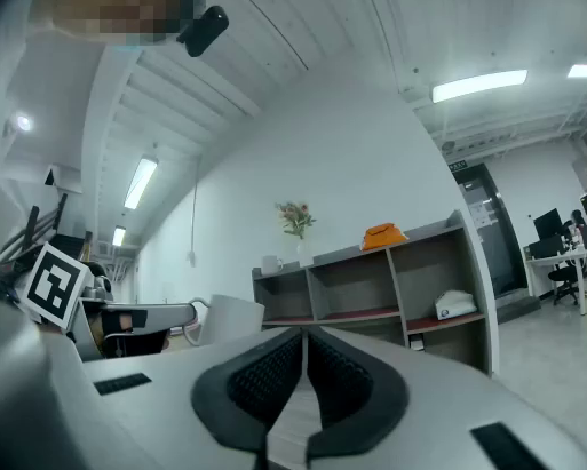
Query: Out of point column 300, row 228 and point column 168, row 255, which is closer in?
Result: Point column 300, row 228.
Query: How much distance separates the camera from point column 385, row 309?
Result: ~21.7 in.
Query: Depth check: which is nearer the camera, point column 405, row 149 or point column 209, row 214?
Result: Point column 405, row 149.
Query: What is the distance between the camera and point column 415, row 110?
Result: ~48.0 in.
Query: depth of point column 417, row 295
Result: ~20.7 in.
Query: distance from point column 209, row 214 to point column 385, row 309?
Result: ~59.3 in.
